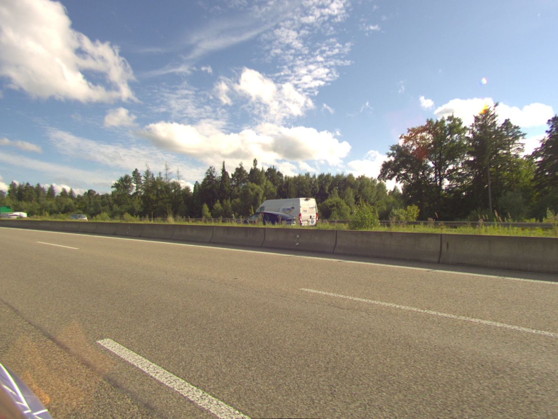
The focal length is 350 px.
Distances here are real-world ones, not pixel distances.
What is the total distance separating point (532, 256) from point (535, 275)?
2.27ft

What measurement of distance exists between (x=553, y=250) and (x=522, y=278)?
151 cm

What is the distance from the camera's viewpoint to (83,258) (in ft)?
38.9

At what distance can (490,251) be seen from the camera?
345 inches

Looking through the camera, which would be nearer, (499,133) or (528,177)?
(499,133)

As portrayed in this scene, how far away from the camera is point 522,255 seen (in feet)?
27.2

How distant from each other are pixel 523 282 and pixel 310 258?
5.72m

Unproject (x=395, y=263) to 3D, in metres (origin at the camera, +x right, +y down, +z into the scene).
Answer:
(3.24, 1.47, 9.62)

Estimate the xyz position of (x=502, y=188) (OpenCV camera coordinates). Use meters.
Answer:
(41.01, -3.72, 62.79)

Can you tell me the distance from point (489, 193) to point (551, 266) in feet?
202

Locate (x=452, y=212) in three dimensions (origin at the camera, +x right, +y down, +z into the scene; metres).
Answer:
(32.67, 0.58, 64.69)

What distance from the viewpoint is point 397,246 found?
10486 mm

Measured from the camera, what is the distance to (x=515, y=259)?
329 inches

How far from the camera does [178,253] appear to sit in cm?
1264

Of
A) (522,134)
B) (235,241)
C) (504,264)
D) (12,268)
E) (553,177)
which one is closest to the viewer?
(504,264)

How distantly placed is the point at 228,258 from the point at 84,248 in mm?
8188

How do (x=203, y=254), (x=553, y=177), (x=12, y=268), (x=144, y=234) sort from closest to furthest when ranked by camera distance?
(x=12, y=268), (x=203, y=254), (x=144, y=234), (x=553, y=177)

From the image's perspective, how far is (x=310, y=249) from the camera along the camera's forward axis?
1252 centimetres

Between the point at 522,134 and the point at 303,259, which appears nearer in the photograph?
the point at 303,259

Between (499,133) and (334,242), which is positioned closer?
(334,242)

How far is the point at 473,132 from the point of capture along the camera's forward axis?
205 ft

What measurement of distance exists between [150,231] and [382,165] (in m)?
59.7

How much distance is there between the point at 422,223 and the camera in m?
10.6
